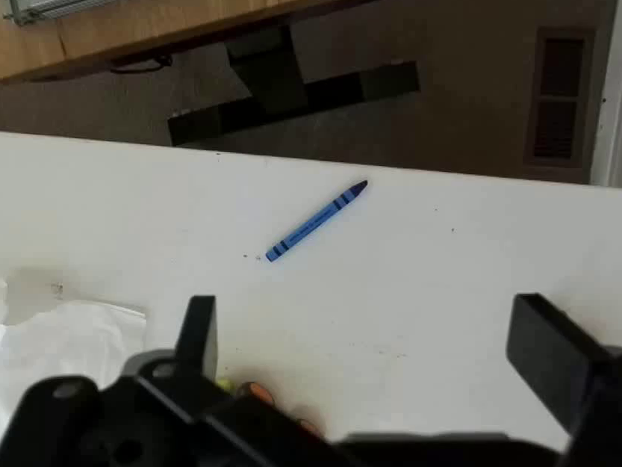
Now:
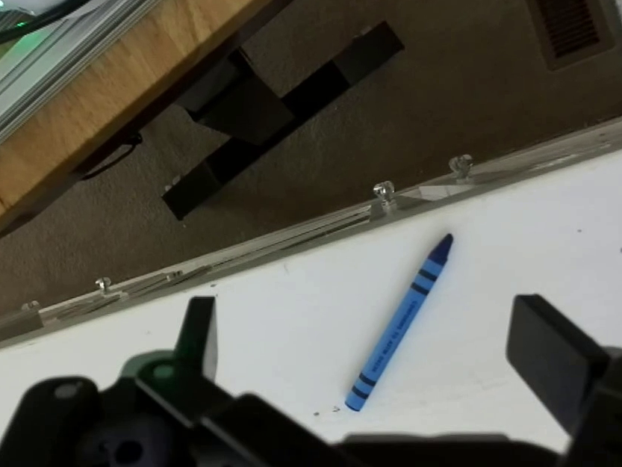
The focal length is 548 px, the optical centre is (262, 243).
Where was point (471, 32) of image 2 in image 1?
[477, 104]
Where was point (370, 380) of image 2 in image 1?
[286, 246]
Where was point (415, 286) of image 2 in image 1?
[335, 202]
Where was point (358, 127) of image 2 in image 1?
[354, 138]
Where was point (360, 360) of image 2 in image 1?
[284, 233]
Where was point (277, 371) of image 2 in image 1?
[232, 221]
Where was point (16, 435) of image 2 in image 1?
on the gripper
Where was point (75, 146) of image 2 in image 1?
[141, 37]
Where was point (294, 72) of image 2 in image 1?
[323, 69]
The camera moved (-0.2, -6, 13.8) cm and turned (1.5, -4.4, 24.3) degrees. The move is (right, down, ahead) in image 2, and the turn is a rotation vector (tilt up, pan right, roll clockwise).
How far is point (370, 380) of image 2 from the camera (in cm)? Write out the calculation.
In image 1: (286, 246)
Lens distortion: small
Without the rotation = (286, 246) rotated by (-1.5, 4.4, -24.3) degrees = (329, 241)
Disparity in y = 241 - 380 = -139 px
Pixels from centre = 241 - 243 = -2 px
Depth = (focal length * move down - pixels from centre * move ahead) / disparity = (548 * (-6) - (-2) * 13.8) / (-139) = (-3288 - (-27.6)) / (-139) = -3260.4 / (-139) = 23.5 cm
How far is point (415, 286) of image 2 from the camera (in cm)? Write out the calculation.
In image 1: (335, 202)
Lens distortion: small
Without the rotation = (335, 202) rotated by (-1.5, 4.4, -24.3) degrees = (356, 180)
Disparity in y = 180 - 286 = -106 px
Pixels from centre = 180 - 243 = -63 px
Depth = (focal length * move down - pixels from centre * move ahead) / disparity = (548 * (-6) - (-63) * 13.8) / (-106) = (-3288 - (-869.4)) / (-106) = -2418.6 / (-106) = 22.8 cm
